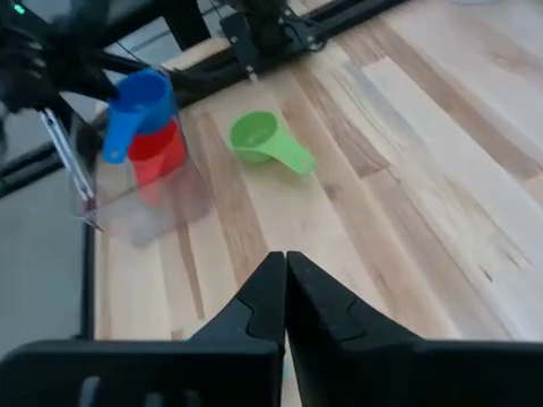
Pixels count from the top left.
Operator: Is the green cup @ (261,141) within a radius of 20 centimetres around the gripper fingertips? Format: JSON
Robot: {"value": false}
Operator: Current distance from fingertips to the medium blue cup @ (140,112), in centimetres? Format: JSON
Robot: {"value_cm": 40.0}
